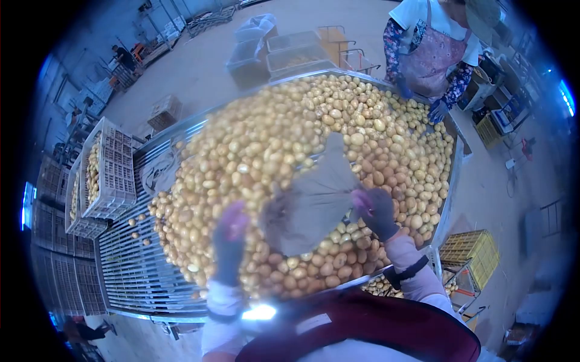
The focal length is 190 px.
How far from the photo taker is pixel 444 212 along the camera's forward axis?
0.538 m

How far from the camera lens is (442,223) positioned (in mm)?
524

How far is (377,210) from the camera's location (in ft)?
1.316

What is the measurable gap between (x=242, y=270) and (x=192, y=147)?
1.867ft

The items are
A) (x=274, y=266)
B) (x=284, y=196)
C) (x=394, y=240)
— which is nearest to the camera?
(x=394, y=240)

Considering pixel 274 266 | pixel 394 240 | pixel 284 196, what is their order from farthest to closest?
pixel 284 196, pixel 274 266, pixel 394 240

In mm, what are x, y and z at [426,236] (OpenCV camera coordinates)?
(460, 185, 542)

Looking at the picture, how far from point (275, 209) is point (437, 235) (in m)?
0.585

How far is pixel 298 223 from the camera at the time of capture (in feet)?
1.927

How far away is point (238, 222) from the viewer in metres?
0.331

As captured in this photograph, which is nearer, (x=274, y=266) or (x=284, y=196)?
(x=274, y=266)

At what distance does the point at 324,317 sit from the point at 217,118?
0.938 meters

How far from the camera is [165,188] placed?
70.6 cm

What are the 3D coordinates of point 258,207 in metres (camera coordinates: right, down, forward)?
(-0.142, 0.075, 0.618)

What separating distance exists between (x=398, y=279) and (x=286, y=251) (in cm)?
33.7

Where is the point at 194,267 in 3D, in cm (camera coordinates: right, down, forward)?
(-40.4, 31.4, 57.1)

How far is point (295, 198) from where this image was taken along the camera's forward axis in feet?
2.065

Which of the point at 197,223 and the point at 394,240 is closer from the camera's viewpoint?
the point at 394,240

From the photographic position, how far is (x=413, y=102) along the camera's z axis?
758 millimetres

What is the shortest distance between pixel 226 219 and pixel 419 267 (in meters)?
0.433

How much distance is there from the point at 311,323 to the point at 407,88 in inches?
40.84

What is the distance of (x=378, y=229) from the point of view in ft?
1.325
